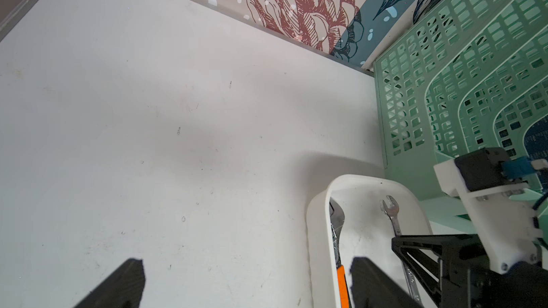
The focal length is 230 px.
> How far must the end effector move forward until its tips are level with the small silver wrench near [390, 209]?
That'd be 0.190 m.
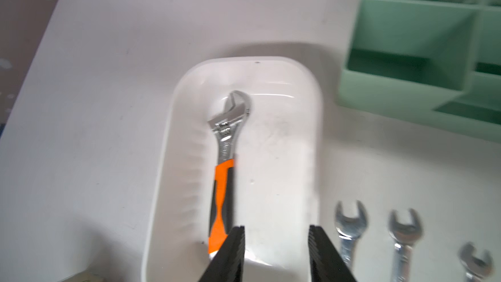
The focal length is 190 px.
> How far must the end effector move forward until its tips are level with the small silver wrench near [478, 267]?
That'd be 0.045 m.
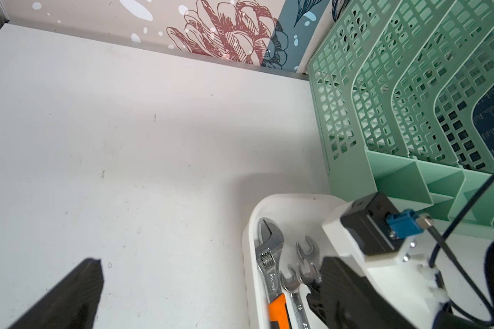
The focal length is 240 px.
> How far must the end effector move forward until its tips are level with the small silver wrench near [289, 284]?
That'd be 0.133 m.
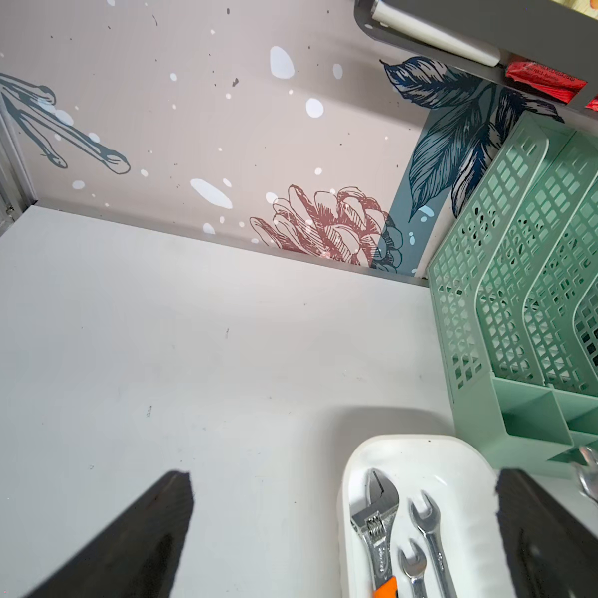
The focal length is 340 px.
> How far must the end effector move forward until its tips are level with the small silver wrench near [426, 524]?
That'd be 0.148 m.
